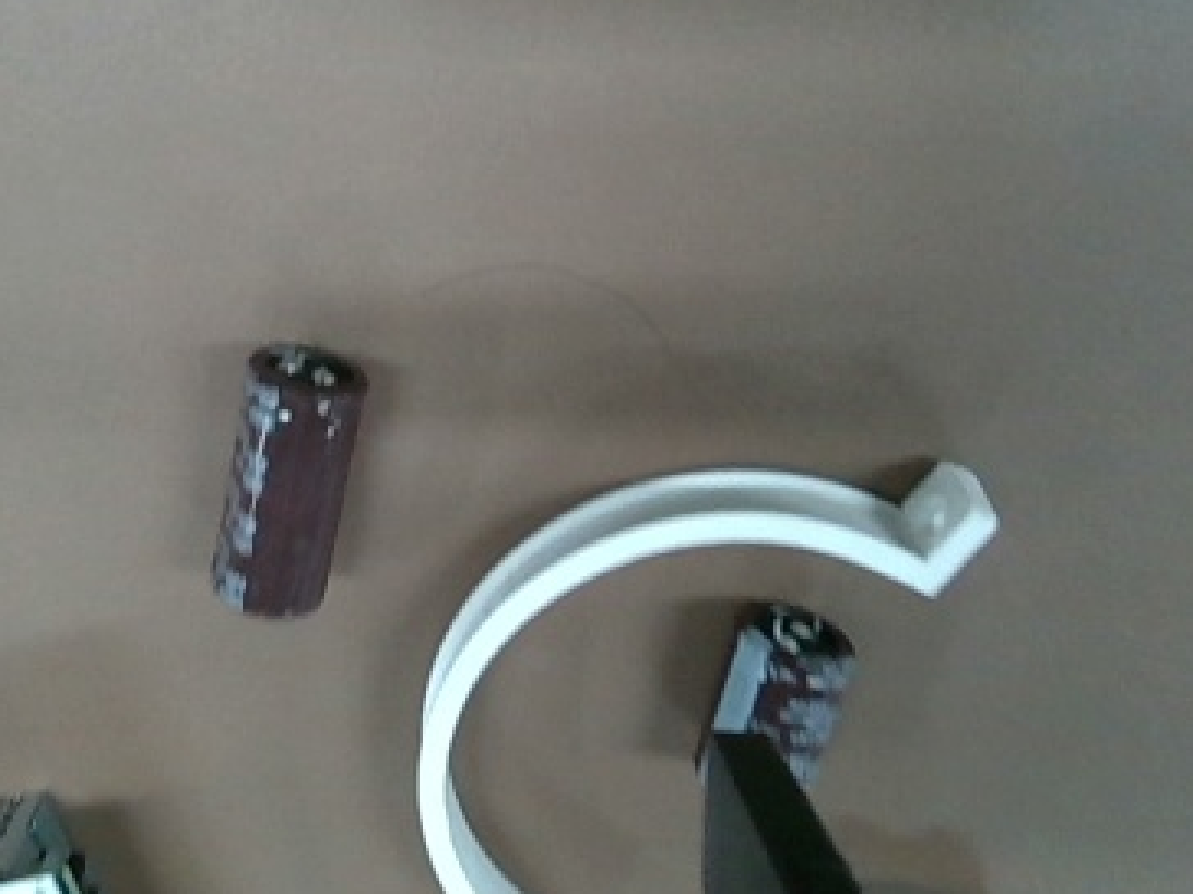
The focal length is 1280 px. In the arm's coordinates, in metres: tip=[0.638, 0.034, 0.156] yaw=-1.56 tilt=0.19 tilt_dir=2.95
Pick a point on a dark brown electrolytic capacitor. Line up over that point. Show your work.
Dark brown electrolytic capacitor: pixel (303, 410)
Where the gripper would land: (393, 392)
Error right in the image ≈ -0.020 m
Error up in the image ≈ 0.005 m
Image right, in the arm's axes = (cos(yaw), sin(yaw)) = (cos(-1.56), sin(-1.56)) = (0.011, -1.000)
Image up, in the arm's axes = (-sin(yaw), cos(yaw)) = (1.000, 0.011)
Move = error right · image right + error up · image up = -0.020 · (0.011, -1.000) + 0.005 · (1.000, 0.011) = (0.005, 0.020) m
New position = tip + move = (0.638, 0.034) + (0.005, 0.020) = (0.643, 0.054) m
Length of the move = √(0.005² + 0.020²) = 0.021 m
Lined up before the move (within 0.02 m)? 0.021 ≥ 0.02, so no
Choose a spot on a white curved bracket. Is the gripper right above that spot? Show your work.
White curved bracket: pixel (919, 541)
Where the gripper would land: (393, 392)
Error right in the image ≈ 0.129 m
Error up in the image ≈ -0.033 m
Image right, in the arm's axes = (cos(yaw), sin(yaw)) = (cos(-1.56), sin(-1.56)) = (0.011, -1.000)
Image up, in the arm's axes = (-sin(yaw), cos(yaw)) = (1.000, 0.011)
Move = error right · image right + error up · image up = 0.129 · (0.011, -1.000) + (-0.033) · (1.000, 0.011) = (-0.032, -0.129) m
New position = tip + move = (0.638, 0.034) + (-0.032, -0.129) = (0.606, -0.095) m
Length of the move = √((-0.032)² + (-0.129)²) = 0.133 m
Lined up (within 0.02 m)? 0.133 ≥ 0.02, so no
